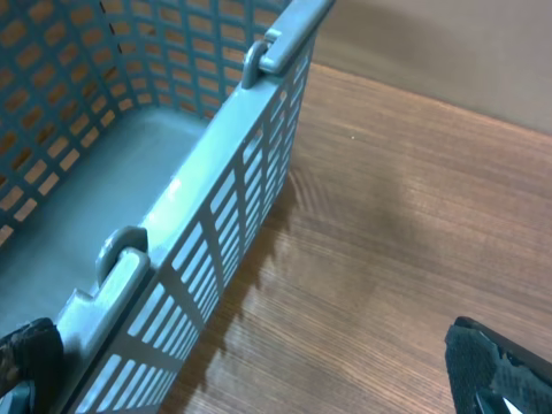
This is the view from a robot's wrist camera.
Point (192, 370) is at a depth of 13.9 inches.
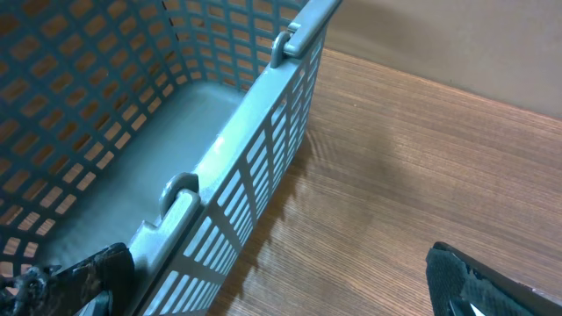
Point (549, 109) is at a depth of 17.5 inches.
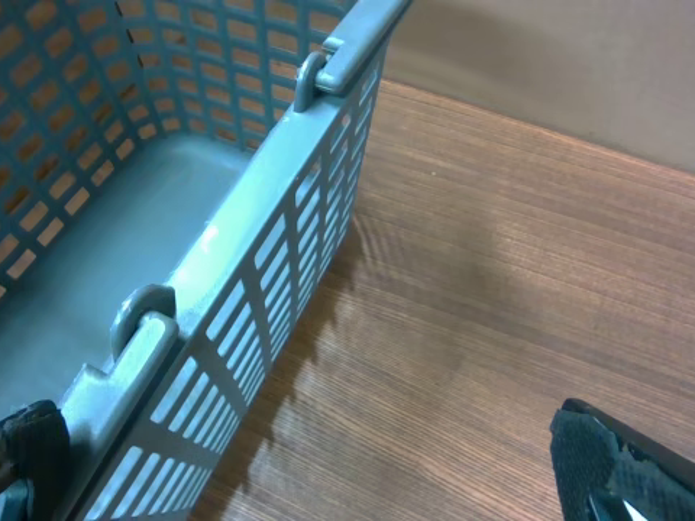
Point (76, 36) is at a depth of 13.8 inches.
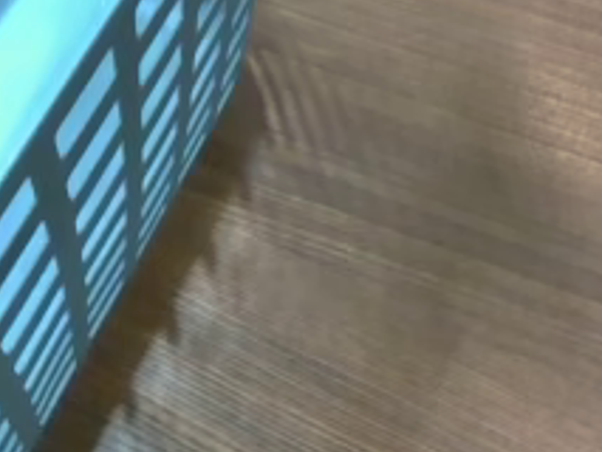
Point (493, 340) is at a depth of 16.1 inches.
